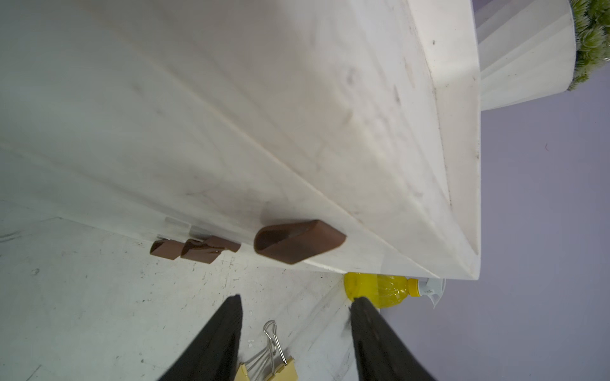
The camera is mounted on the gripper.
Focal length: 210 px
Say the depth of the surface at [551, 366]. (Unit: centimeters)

That's 39.4 centimeters.

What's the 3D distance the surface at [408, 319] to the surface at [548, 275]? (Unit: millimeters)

293 millimeters or so.

